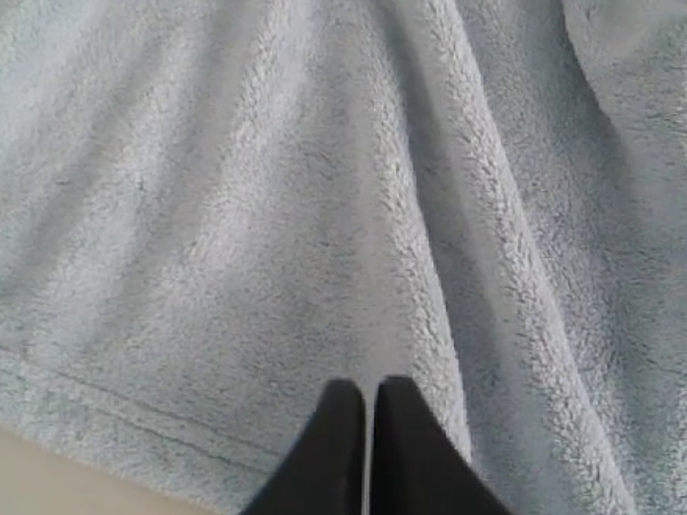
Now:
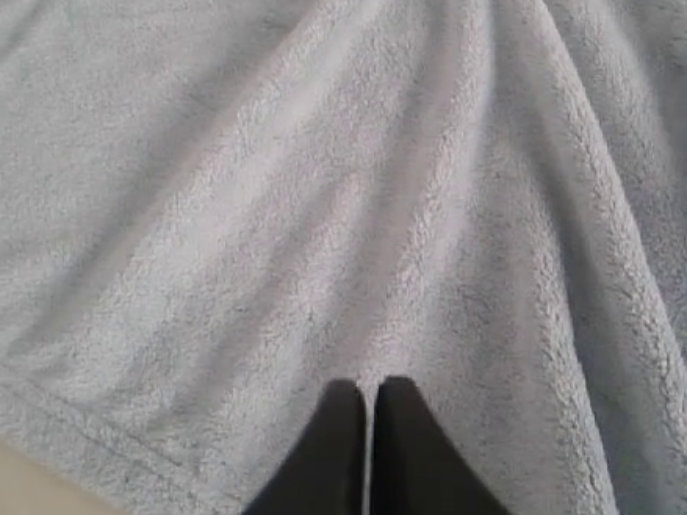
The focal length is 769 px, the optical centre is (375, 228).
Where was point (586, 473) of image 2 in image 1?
[422, 318]
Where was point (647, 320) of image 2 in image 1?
[485, 163]
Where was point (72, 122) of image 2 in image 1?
out of view
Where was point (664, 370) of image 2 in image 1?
[500, 211]
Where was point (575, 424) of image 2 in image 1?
[413, 272]
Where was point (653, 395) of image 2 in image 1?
[490, 237]
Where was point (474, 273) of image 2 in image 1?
[315, 127]
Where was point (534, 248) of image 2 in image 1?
[374, 97]
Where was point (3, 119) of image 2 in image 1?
out of view
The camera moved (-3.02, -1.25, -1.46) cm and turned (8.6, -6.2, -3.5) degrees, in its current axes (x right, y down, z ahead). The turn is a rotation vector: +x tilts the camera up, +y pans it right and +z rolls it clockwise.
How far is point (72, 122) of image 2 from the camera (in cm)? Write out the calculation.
In image 1: out of view, so can't triangulate
Depth ≈ 36.6 cm
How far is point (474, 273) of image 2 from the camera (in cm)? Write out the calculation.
In image 1: (315, 127)
Lens distortion: small
Corrected for the turn = (315, 127) rotated by (-8.6, 6.2, 3.5) degrees = (401, 242)
Disparity in x = 401 - 474 = -73 px
Pixels from centre = 401 - 375 = 26 px
Depth = (focal length * move right - pixels from centre * move ahead) / disparity = (769 * (-3.02) - 26 * (-1.46)) / (-73) = (-2322.38 - (-37.96)) / (-73) = -2284.42 / (-73) = 31.3 cm
